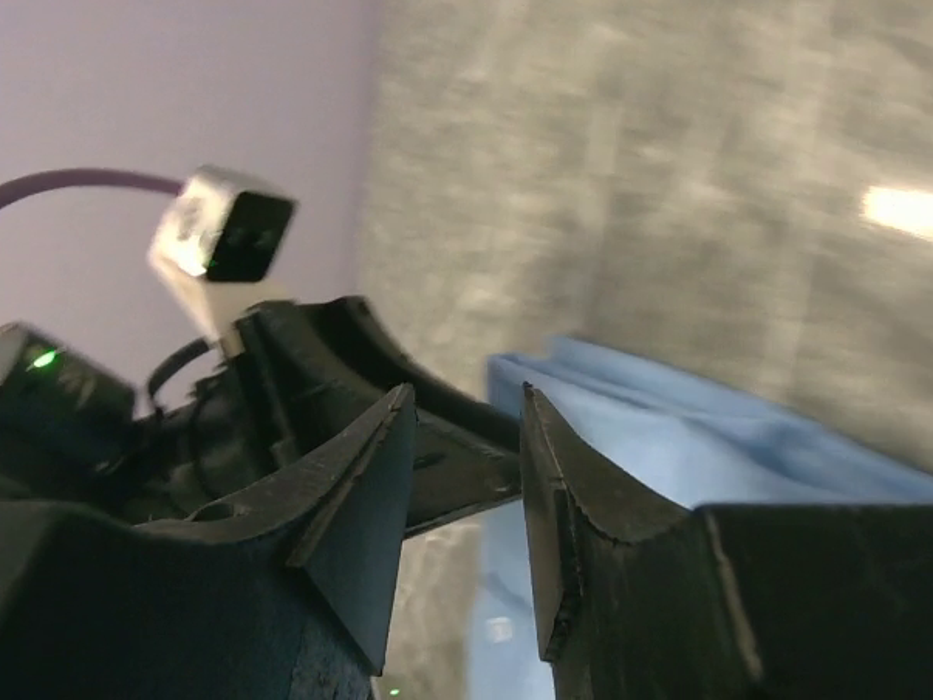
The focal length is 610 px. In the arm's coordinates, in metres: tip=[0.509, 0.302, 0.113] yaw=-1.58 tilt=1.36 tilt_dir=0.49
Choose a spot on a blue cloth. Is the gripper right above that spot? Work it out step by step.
Blue cloth: pixel (703, 443)
Spot straight below the gripper: (742, 405)
Offset right in the picture ~ -0.009 m
Offset up in the picture ~ -0.012 m
Picture right, in the arm's axes = (cos(yaw), sin(yaw)) = (cos(-1.58), sin(-1.58)) = (-0.009, -1.000)
Picture up, in the arm's axes = (-sin(yaw), cos(yaw)) = (1.000, -0.009)
Move = offset right * picture right + offset up * picture up = -0.009 * (-0.009, -1.000) + (-0.012) * (1.000, -0.009) = (-0.012, 0.009) m
New position = tip + move = (0.509, 0.302) + (-0.012, 0.009) = (0.497, 0.311) m
Length of the move = sqrt((-0.012)**2 + 0.009**2) = 0.015 m
Lined up (within 0.02 m)? 0.015 < 0.02, so yes
